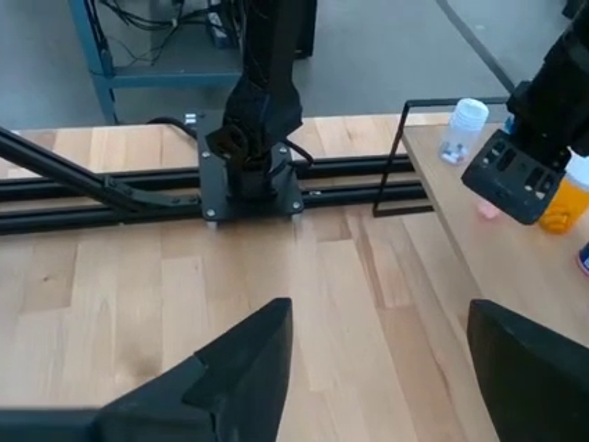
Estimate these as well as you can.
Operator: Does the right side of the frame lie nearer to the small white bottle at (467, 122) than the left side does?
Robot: yes
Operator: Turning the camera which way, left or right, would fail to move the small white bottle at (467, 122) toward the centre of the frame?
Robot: left
